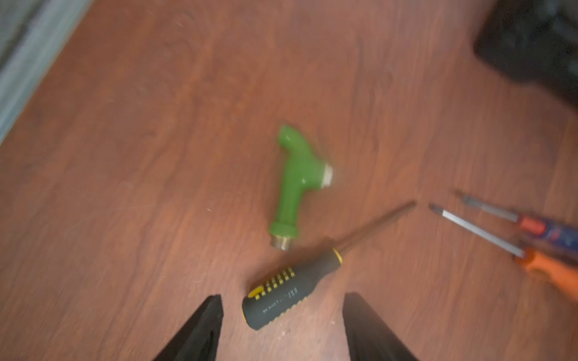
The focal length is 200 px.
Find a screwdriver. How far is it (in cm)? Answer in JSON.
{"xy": [287, 288], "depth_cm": 16.8}
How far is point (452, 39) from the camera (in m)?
0.232
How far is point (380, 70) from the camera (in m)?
0.223
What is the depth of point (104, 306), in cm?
18.0
